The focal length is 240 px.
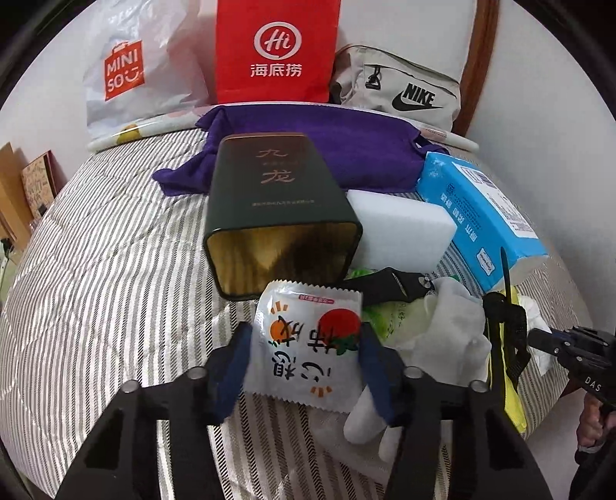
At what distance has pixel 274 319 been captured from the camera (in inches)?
4.31

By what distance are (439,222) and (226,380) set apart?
157 mm

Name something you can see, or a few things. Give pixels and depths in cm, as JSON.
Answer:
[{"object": "white snack packet", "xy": [308, 346], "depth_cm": 10.6}, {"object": "open dark tin", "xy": [277, 215], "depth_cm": 10.7}]

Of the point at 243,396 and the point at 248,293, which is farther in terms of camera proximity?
the point at 248,293

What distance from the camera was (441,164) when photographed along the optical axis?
20.2 cm

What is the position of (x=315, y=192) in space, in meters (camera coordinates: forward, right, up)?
(0.121, 0.006, 0.040)

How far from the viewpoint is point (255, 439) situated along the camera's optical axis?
99 millimetres

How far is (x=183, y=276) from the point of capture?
0.154 metres

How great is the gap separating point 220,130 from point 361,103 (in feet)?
1.031

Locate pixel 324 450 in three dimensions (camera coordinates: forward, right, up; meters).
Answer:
(0.099, 0.011, -0.098)

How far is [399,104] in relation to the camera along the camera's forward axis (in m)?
0.386

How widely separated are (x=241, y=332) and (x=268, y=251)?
42 mm

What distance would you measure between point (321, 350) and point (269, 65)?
47.3 centimetres

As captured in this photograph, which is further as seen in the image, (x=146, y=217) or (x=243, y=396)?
(x=146, y=217)

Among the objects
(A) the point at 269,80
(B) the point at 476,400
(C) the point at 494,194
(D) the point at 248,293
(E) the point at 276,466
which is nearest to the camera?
(B) the point at 476,400

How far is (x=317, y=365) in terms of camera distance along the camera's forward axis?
0.105 meters

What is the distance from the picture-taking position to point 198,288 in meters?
0.150

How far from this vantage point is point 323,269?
13.9 centimetres
